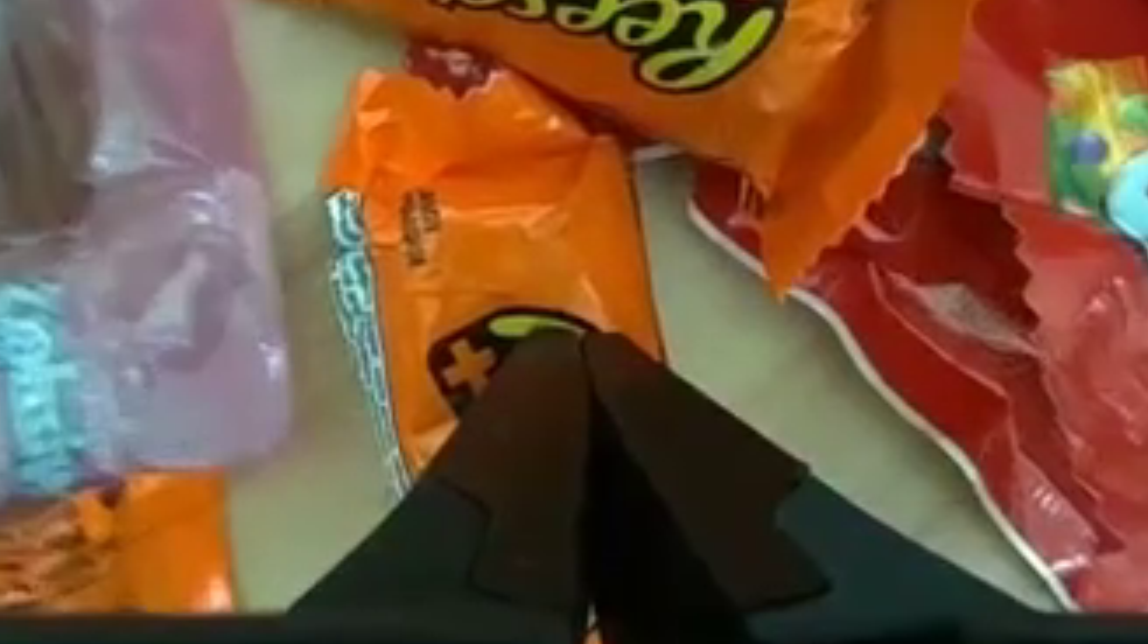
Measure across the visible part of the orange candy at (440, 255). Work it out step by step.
Actual size ≈ 3.2 cm
Opposite edges: (335, 292), (636, 188)
Size in pixels = √((636 − 335)² + (292 − 188)²) = 318 px
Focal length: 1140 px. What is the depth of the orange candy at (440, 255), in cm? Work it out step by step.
Distance = focal length × actual size / size in pixels = 1140 × 3.2 / 318 = 11.5 cm
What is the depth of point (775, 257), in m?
0.114
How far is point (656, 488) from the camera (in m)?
0.073
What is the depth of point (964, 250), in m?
0.116
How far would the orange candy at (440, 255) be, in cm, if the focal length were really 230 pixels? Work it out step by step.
Distance = focal length × actual size / size in pixels = 230 × 3.2 / 318 = 2.3 cm
